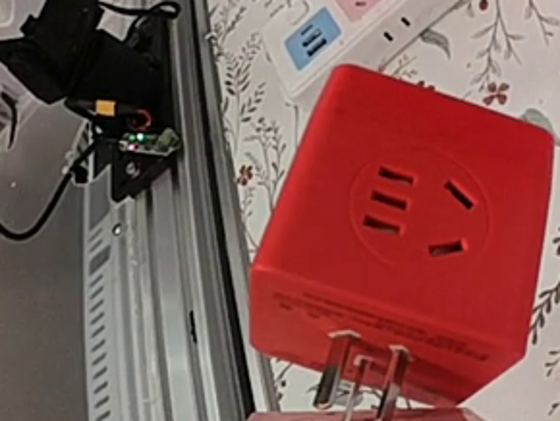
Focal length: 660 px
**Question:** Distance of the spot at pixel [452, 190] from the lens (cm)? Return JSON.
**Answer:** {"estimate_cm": 14.1}

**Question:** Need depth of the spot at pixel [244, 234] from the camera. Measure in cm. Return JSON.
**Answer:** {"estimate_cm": 39.8}

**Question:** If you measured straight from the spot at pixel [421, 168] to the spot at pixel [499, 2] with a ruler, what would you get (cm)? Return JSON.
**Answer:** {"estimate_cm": 23.4}

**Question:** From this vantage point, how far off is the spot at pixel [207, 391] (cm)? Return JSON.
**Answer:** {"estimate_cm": 36.7}

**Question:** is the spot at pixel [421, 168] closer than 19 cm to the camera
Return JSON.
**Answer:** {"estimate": true}

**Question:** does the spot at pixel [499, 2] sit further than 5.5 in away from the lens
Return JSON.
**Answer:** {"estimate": true}

